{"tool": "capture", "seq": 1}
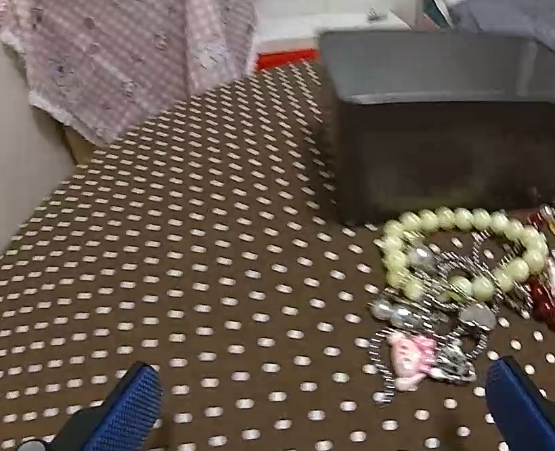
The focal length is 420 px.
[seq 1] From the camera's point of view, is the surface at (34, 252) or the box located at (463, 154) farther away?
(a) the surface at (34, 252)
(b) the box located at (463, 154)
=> a
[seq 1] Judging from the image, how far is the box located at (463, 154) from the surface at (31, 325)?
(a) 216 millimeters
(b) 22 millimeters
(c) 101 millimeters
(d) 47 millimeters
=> a
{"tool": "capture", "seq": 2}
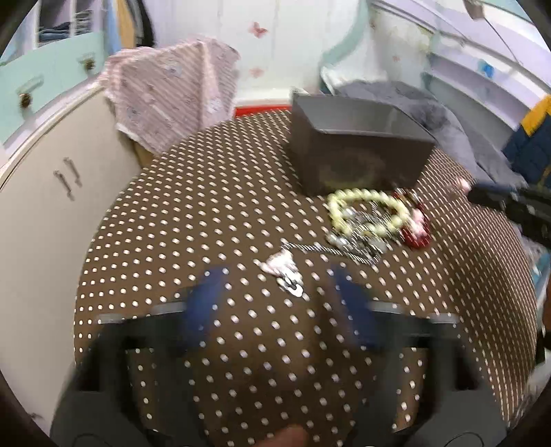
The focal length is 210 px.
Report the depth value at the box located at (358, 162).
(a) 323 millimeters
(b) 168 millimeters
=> b
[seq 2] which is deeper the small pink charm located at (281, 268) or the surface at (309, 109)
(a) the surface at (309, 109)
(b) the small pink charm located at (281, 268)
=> a
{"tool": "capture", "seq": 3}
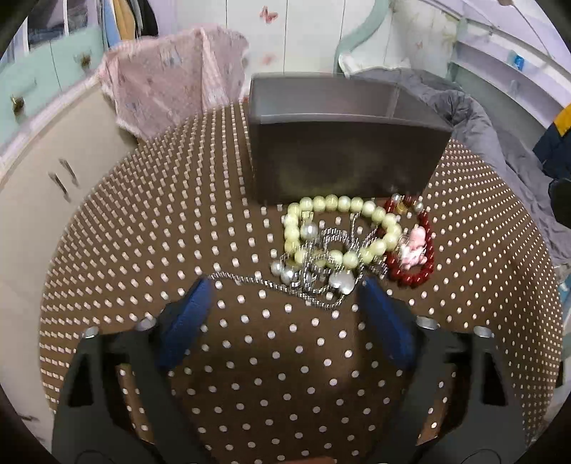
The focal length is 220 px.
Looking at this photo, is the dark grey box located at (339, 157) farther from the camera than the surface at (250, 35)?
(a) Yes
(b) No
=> b
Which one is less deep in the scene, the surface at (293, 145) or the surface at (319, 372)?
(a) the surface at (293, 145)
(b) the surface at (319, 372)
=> b
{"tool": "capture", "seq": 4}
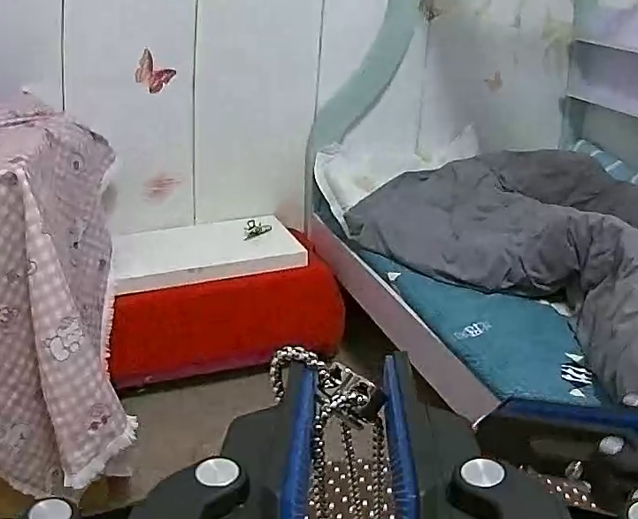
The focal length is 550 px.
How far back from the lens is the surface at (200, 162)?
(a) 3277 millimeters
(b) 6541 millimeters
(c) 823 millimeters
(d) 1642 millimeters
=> d
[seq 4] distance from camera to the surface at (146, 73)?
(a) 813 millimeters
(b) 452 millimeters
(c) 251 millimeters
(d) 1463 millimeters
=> d
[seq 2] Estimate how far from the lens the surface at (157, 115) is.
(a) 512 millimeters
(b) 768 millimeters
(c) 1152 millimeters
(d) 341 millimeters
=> b
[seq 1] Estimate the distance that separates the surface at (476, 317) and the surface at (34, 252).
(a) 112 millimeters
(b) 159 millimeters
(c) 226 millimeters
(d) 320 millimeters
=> c
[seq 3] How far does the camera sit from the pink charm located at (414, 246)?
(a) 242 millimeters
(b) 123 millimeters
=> b
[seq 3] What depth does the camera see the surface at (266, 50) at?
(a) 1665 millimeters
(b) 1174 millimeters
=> b
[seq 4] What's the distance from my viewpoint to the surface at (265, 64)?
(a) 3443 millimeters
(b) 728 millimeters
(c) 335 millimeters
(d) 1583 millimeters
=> d
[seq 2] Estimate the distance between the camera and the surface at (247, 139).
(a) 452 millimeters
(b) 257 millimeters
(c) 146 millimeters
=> b
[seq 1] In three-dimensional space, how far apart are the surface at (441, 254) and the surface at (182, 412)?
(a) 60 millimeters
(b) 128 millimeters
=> b
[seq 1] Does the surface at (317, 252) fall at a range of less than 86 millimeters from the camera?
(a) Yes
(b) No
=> b
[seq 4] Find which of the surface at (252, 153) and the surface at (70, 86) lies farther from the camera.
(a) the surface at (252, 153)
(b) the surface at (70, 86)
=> a
